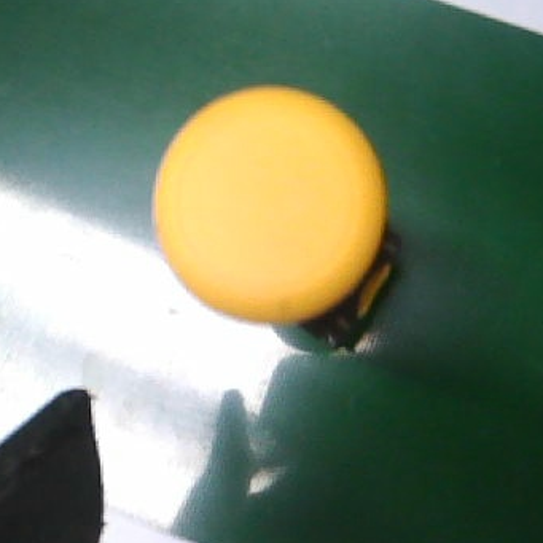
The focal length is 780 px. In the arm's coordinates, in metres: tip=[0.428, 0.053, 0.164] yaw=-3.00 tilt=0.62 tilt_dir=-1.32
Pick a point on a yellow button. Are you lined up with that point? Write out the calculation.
Yellow button: pixel (271, 204)
Going straight down, the gripper lands at: (357, 437)
Error right in the picture ≈ -0.007 m
Error up in the picture ≈ 0.032 m
Picture right, in the arm's axes = (cos(yaw), sin(yaw)) = (cos(-3.00), sin(-3.00)) = (-0.990, -0.141)
Picture up, in the arm's axes = (-sin(yaw), cos(yaw)) = (0.141, -0.990)
Move = error right * picture right + error up * picture up = -0.007 * (-0.990, -0.141) + 0.032 * (0.141, -0.990) = (0.011, -0.031) m
Target = tip + move = (0.428, 0.053) + (0.011, -0.031) = (0.439, 0.022) m
Length of the move = sqrt(0.011^2 + (-0.031)^2) = 0.033 m
Lined up (within 0.02 m)? 0.033 >= 0.02, so no
